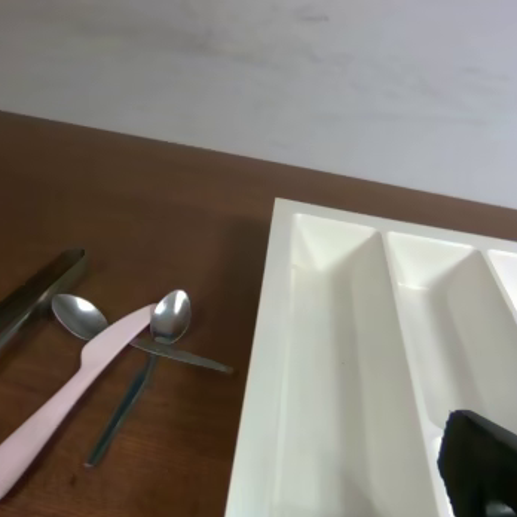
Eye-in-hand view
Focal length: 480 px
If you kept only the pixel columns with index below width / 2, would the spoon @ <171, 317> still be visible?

Yes.

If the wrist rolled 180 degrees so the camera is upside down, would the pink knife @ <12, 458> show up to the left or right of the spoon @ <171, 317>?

Right.

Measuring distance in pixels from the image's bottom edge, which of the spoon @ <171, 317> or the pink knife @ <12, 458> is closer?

The pink knife.

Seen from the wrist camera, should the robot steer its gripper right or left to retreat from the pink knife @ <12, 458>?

Right.

